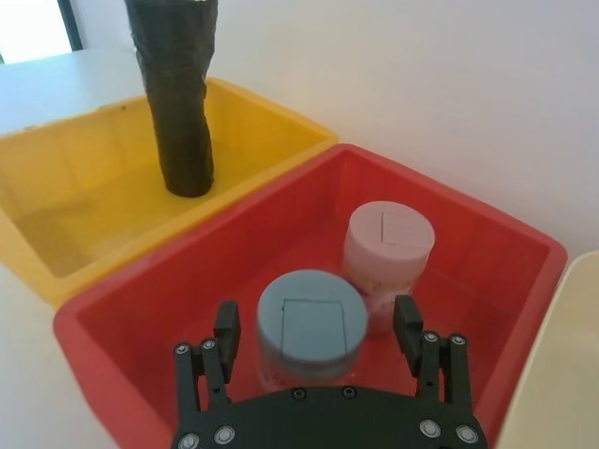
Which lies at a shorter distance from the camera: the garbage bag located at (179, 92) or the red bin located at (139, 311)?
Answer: The red bin is closest.
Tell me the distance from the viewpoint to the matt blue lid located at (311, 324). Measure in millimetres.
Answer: About 162 millimetres from the camera.
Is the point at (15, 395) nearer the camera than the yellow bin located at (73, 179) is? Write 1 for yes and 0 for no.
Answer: 1
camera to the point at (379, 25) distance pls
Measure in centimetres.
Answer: It's about 31.6 centimetres away.
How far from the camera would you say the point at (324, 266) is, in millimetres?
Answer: The point at (324, 266) sits about 296 millimetres away.
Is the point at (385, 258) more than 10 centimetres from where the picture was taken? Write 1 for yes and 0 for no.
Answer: 1
